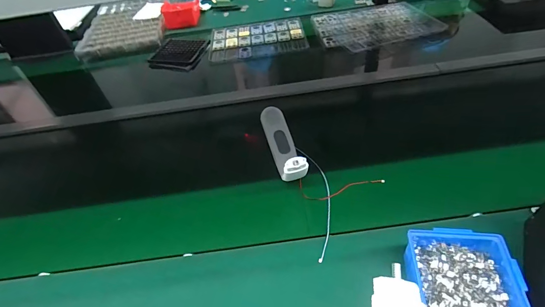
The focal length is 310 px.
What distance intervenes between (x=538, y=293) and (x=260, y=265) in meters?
0.369

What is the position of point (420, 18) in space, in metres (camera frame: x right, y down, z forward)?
(0.498, -0.455, 1.030)

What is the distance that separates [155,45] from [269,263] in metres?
0.923

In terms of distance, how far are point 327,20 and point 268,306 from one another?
977 mm

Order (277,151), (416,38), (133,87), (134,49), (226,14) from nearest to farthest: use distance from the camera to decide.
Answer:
(277,151) < (416,38) < (134,49) < (226,14) < (133,87)

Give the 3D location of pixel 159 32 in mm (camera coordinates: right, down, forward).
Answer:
(-412, -443, 1115)

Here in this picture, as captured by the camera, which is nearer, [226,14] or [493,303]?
[493,303]

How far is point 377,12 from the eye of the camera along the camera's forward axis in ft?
3.621

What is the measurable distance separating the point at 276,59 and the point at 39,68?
3.229ft

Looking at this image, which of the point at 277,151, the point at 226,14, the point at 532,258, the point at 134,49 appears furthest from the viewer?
the point at 226,14

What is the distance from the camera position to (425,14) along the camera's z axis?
1038 millimetres

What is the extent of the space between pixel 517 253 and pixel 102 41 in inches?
52.72

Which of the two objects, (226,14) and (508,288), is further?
(226,14)

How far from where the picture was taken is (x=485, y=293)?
0.389 metres

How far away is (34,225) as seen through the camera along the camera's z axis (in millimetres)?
664

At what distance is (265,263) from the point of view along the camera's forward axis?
478 mm

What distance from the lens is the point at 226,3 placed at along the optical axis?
4.413ft

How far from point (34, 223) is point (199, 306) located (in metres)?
0.473

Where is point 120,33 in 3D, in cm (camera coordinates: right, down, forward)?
(-58.1, -45.8, 116.6)

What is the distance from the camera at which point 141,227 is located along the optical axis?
0.637 m

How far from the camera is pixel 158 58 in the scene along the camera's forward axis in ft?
3.296

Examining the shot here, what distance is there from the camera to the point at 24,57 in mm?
1211
